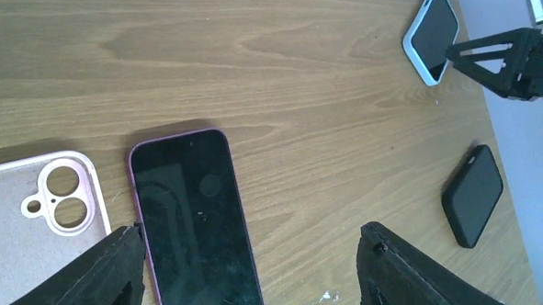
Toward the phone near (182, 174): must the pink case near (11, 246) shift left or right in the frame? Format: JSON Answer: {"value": "right"}
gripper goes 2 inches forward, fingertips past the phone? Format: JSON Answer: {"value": false}
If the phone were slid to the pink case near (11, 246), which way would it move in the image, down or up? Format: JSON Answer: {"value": "down"}
